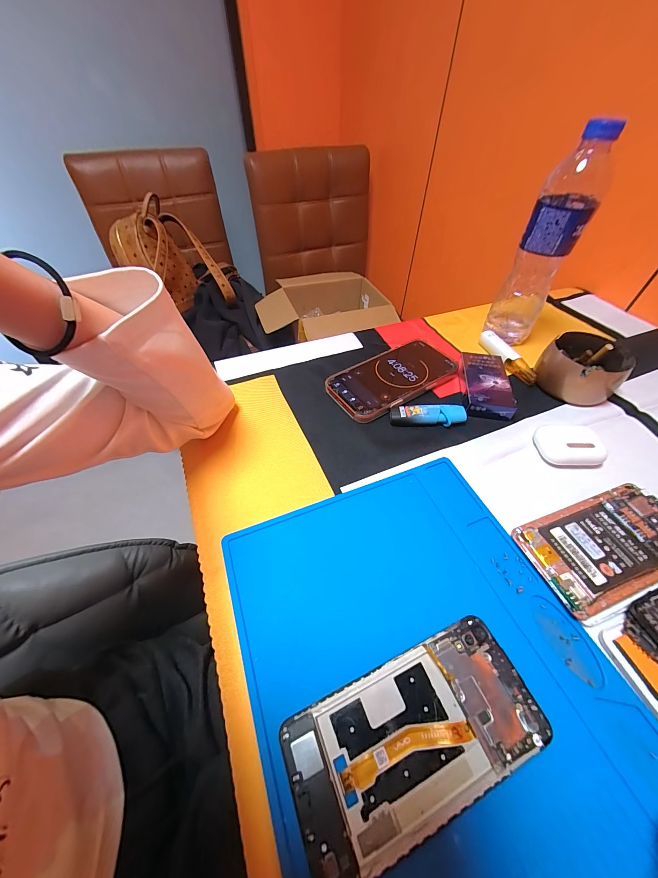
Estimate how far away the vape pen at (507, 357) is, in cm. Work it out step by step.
Edge pixels: (481, 333), (534, 383)
Actual span across the view: about 9.9 cm
Span in pixels = sqrt((534 - 481)^2 + (383 - 333)^2) = 73 px
Focal length: about 300 px
Depth = focal length * actual span / span in pixels = 300 * 9.9 / 73 = 40.7 cm
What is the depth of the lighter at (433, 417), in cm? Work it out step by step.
Edge pixels: (389, 416), (467, 416)
Actual span across the view: about 8.8 cm
Span in pixels = 467 - 389 = 78 px
Depth = focal length * actual span / span in pixels = 300 * 8.8 / 78 = 33.8 cm
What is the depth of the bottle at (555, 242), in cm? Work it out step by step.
Edge pixels: (614, 118), (496, 334)
Actual span across the view: about 30.4 cm
Span in pixels = sqrt((614 - 496)^2 + (334 - 118)^2) = 246 px
Depth = focal length * actual span / span in pixels = 300 * 30.4 / 246 = 37.1 cm
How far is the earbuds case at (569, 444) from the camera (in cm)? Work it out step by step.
Edge pixels: (535, 446), (604, 446)
Actual span across the view: about 7.2 cm
Span in pixels = 604 - 535 = 69 px
Depth = focal length * actual span / span in pixels = 300 * 7.2 / 69 = 31.3 cm
